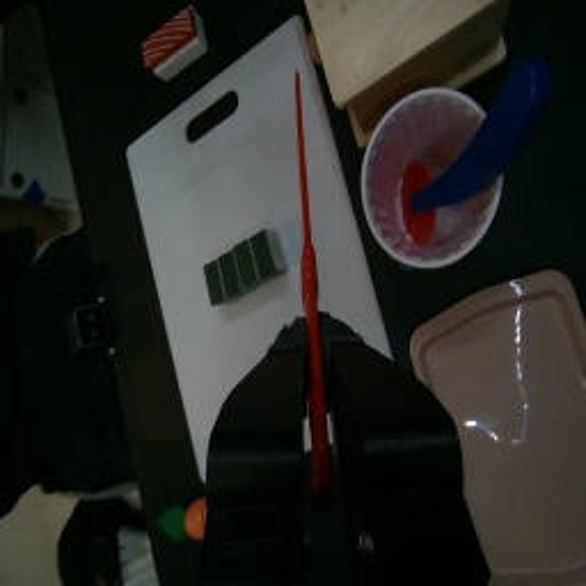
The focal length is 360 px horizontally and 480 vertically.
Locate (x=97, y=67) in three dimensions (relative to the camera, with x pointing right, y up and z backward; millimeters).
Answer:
(-281, 240, -502)

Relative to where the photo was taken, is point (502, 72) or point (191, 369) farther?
point (191, 369)

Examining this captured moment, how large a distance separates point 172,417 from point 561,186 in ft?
1.498

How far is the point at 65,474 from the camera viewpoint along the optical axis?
54.7 cm

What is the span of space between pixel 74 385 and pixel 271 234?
1.202 feet

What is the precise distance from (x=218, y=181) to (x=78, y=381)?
0.314 meters

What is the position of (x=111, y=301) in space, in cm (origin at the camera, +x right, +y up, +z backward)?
(-24.9, -0.7, -48.1)

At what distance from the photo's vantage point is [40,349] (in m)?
0.538

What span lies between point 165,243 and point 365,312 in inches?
10.02

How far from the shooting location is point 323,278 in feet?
1.270

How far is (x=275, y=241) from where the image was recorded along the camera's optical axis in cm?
38.4

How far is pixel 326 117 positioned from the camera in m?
0.390

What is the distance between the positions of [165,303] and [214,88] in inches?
8.18

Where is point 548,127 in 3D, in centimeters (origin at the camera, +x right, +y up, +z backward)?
(23.4, 11.6, -32.8)

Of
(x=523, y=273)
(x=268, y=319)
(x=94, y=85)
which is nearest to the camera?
(x=523, y=273)

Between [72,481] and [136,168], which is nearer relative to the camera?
[136,168]

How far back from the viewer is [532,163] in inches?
13.05

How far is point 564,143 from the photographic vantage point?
0.324m

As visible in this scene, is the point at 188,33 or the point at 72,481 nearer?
the point at 188,33

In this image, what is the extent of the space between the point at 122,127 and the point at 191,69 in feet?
0.380

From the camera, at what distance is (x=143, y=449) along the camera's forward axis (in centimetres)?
45.9

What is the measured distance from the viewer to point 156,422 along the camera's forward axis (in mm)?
448

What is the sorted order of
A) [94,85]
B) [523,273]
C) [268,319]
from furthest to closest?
[94,85], [268,319], [523,273]
